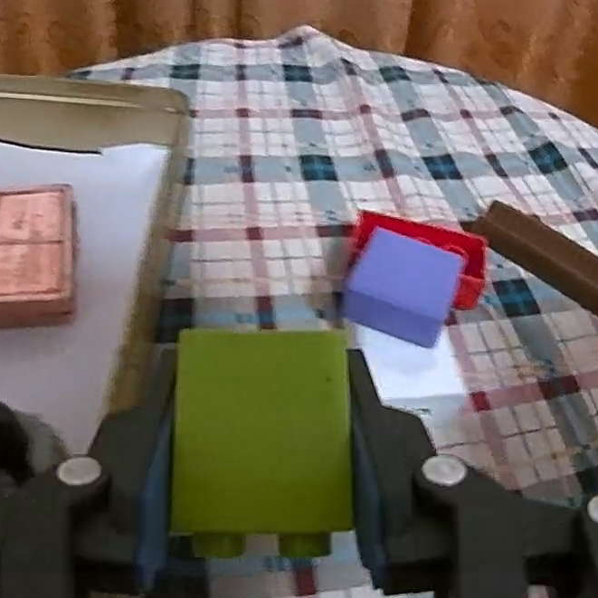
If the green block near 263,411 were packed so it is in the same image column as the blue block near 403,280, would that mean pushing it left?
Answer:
No.
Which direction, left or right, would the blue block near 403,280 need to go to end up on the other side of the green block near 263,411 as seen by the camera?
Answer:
Left.
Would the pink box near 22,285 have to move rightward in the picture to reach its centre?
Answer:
Yes.
